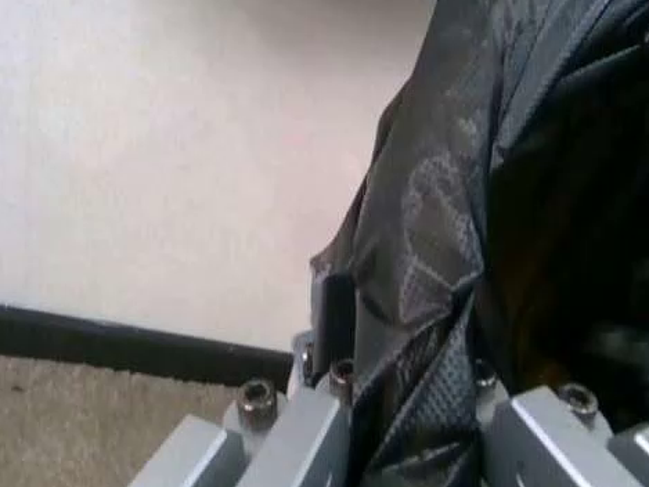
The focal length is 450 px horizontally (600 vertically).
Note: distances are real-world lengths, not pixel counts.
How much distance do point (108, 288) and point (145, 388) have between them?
10.6cm

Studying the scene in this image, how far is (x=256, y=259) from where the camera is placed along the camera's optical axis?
485 millimetres

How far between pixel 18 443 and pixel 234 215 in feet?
0.868

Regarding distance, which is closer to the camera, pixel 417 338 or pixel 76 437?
pixel 417 338

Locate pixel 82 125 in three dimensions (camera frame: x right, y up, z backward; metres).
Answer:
(-0.200, 0.073, -0.382)

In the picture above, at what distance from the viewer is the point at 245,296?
51.1 cm

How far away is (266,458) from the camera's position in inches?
2.98

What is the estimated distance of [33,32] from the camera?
0.342 metres

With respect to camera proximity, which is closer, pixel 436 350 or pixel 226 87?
pixel 436 350

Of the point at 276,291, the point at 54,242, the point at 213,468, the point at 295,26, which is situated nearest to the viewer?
the point at 213,468

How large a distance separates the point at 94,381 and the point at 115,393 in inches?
0.96

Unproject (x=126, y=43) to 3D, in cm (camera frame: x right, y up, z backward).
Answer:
(-15.2, 11.6, -35.6)

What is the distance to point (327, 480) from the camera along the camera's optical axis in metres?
0.083

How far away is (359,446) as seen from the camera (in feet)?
0.308

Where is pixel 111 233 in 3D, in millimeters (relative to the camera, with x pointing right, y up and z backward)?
(-203, 7, -439)

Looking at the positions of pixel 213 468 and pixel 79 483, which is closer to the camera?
pixel 213 468

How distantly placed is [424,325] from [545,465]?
0.096 ft

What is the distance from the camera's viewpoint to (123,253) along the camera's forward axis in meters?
0.453

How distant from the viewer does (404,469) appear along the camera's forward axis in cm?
8.8

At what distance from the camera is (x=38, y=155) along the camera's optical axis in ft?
1.273

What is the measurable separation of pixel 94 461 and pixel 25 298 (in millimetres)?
141

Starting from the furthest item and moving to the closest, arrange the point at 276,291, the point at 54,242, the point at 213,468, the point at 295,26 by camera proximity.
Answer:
the point at 276,291 > the point at 54,242 > the point at 295,26 > the point at 213,468

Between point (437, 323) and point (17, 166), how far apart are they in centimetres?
41.6
